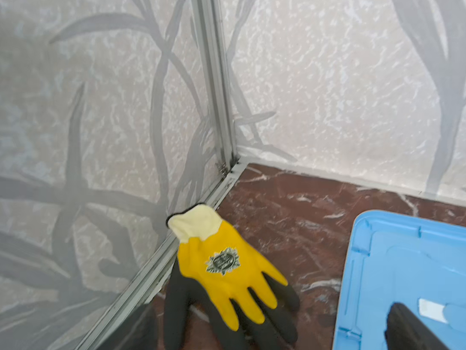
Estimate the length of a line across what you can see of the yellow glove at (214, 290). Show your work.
Actual span: about 15.2 cm
Edges: (167, 289), (295, 292)
Span in pixels = sqrt((295 - 167)^2 + (292 - 289)^2) = 128 px
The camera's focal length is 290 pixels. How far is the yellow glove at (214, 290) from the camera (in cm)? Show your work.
Depth = focal length * actual span / span in pixels = 290 * 15.2 / 128 = 34.4 cm
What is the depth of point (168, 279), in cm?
37.8
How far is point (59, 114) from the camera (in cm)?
30.3
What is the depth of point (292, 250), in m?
0.40
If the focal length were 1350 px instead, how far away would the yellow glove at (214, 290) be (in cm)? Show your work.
Depth = focal length * actual span / span in pixels = 1350 * 15.2 / 128 = 160.3 cm
